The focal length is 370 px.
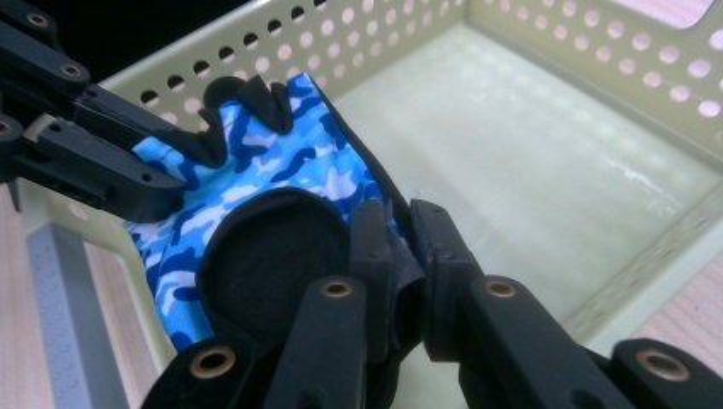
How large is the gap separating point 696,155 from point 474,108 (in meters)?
0.118

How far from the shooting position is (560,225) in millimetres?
190

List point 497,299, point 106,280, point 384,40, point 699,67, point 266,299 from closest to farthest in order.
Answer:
point 497,299
point 266,299
point 699,67
point 106,280
point 384,40

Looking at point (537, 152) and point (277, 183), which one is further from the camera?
point (537, 152)

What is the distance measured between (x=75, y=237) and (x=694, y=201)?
280 mm

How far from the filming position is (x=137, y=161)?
10.1cm

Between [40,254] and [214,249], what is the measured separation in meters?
0.083

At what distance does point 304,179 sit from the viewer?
10.4cm

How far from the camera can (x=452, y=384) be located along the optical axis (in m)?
0.162

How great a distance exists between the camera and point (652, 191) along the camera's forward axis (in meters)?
0.190

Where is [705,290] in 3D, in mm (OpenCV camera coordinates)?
(154, 39, 165)

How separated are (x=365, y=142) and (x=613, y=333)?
0.173 m

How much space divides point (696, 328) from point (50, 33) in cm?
27.4

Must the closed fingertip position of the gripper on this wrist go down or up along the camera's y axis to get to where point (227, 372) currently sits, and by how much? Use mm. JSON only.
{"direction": "down", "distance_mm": 17}

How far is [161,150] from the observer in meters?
0.106

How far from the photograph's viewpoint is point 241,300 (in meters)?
0.093

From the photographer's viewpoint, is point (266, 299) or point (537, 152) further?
point (537, 152)

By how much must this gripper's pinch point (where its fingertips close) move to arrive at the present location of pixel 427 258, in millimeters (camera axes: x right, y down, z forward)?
(5, 5, -34)

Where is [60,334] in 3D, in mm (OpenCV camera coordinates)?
(-92, 40, 113)

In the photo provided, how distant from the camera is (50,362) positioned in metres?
0.109

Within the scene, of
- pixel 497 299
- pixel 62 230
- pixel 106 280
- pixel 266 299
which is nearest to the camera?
pixel 497 299

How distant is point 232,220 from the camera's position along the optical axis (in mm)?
98

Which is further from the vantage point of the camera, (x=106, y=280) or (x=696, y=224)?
(x=106, y=280)

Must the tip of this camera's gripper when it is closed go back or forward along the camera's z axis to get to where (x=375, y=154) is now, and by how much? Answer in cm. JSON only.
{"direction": "forward", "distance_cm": 11.9}

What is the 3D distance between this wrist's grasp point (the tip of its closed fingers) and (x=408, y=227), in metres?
0.018

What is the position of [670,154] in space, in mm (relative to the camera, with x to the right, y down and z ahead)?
(167, -27, 198)

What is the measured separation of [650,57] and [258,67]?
0.213 meters
